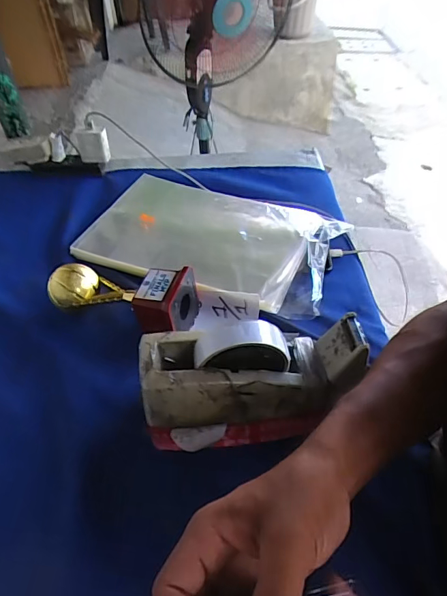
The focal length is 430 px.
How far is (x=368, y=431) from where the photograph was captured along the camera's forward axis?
0.990ft

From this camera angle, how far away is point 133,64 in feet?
7.272

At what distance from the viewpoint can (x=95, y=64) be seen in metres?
2.179

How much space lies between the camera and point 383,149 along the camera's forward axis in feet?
8.074

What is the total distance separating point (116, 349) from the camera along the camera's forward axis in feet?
1.586

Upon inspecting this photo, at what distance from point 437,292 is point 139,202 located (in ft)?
4.746

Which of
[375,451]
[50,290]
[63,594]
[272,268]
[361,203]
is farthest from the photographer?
[361,203]

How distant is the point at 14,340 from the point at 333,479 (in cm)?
40.2

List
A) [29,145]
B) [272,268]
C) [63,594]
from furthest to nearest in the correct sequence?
[29,145] > [272,268] > [63,594]

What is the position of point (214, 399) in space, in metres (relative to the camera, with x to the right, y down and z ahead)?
(-0.007, 0.087, 0.372)

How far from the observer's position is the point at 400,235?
1.942m

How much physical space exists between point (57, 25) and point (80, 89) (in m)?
0.267

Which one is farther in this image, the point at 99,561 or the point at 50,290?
the point at 50,290

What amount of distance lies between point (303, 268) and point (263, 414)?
235 mm

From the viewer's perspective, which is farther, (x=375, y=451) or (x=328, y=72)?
(x=328, y=72)

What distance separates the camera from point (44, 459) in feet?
1.400

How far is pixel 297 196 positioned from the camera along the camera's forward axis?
26.76 inches

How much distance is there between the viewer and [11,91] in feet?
2.315

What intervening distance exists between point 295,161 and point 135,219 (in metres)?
0.295

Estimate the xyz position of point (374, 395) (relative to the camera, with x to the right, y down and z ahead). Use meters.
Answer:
(0.112, 0.073, 0.322)

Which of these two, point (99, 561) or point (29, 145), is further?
point (29, 145)

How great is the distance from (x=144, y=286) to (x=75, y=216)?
0.886ft

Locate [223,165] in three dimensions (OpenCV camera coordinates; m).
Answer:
(-0.001, -0.234, 0.765)
